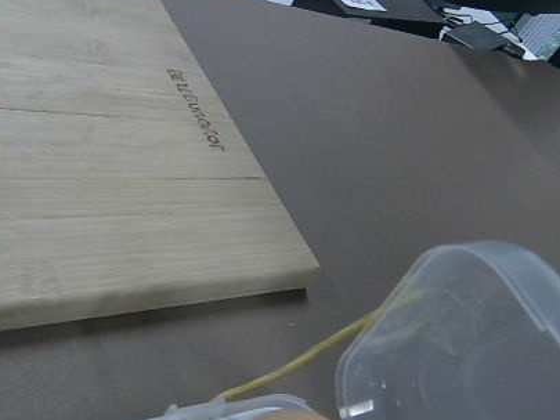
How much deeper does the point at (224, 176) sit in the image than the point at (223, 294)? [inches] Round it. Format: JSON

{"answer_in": 2}

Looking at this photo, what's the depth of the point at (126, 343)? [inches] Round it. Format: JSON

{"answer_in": 10}

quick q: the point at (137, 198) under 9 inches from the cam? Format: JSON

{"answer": false}

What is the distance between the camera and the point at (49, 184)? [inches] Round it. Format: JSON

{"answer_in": 11}

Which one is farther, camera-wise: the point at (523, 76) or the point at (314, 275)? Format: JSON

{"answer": "point at (523, 76)"}

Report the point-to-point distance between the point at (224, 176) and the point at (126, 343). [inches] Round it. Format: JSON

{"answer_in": 4}

